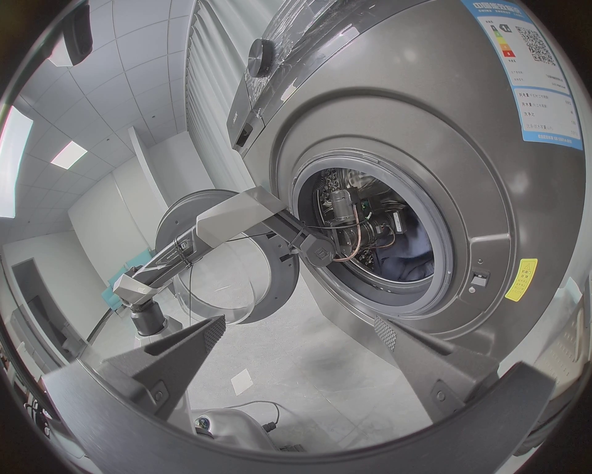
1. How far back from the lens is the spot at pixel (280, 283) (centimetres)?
approximately 46.6 centimetres
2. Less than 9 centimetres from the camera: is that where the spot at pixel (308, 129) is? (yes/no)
no
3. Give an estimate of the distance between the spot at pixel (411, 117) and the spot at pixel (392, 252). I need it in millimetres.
approximately 357 millimetres
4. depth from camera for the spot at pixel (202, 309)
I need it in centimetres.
approximately 48.0 centimetres
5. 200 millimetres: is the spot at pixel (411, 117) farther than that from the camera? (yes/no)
no
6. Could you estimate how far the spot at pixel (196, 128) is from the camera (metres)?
approximately 2.412 metres
